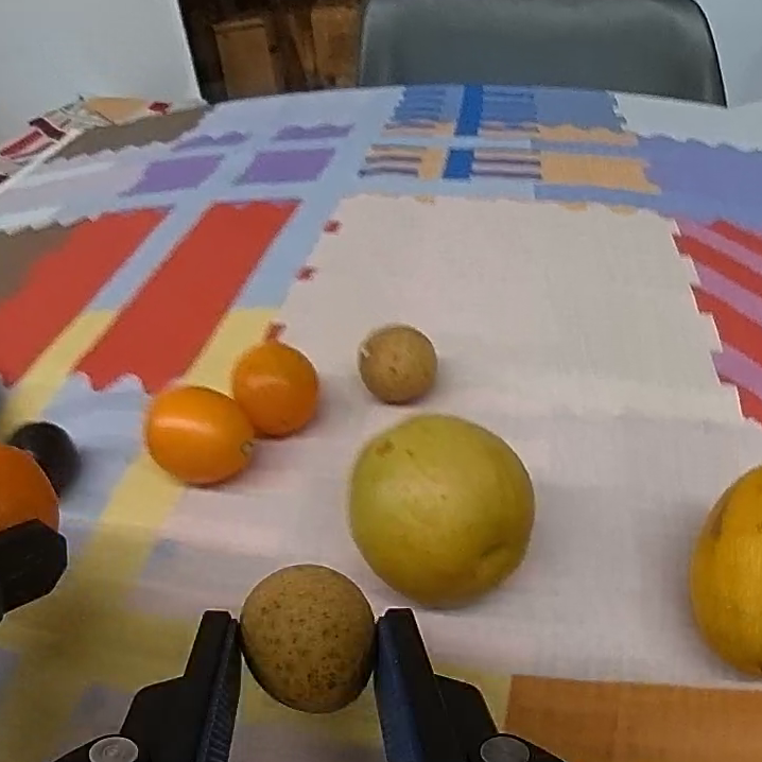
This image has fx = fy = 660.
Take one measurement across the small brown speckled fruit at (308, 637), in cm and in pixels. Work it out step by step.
Actual span ≈ 2.8 cm
Edges: (308, 564), (308, 713)
Span in pixels = 713 - 564 = 149 px
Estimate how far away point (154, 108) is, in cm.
139.3
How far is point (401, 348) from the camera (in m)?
0.224
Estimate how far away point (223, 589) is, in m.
0.193
